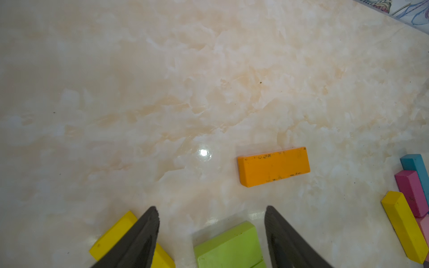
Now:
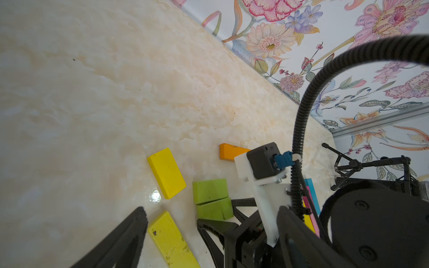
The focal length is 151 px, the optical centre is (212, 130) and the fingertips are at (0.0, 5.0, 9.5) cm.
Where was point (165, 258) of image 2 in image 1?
out of view
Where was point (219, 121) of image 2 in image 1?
[230, 112]
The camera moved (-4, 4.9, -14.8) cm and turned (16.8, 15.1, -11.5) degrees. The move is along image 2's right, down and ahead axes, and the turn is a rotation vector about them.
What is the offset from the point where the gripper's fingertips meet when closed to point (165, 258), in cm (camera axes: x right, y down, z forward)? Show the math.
Match in image 1: out of view, so can't triangulate
Estimated depth ≈ 17.7 cm
Right of the camera ≈ -5.5 cm
Down from the camera ≈ 14.1 cm
Offset = (right, down, depth) - fingertips = (-5.5, 14.1, 17.7) - (0.0, 5.0, 9.5) = (-5.5, 9.1, 8.2) cm
Between the fingers? no
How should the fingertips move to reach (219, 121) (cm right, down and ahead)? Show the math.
Match in image 1: (230, 112)
Lens distortion: small
Without the rotation = (230, 112) rotated by (-16.8, -15.1, 11.5) degrees = (189, 157)
Disparity in y = 157 - 121 = 36 px
Pixels from centre = 157 - 130 = 27 px
Depth = (focal length × move down - pixels from centre × move ahead) / disparity = (151 × 4.9 - 27 × (-14.8)) / 36 = (739.9 - (-399.6)) / 36 = 1139.5 / 36 = 31.7 cm
Right of the camera ≈ 1.4 cm
Down from the camera ≈ -1.7 cm
Offset = (right, down, depth) - fingertips = (1.4, -1.7, 31.7) - (0.0, 5.0, 9.5) = (1.4, -6.7, 22.2) cm
Between the fingers? no
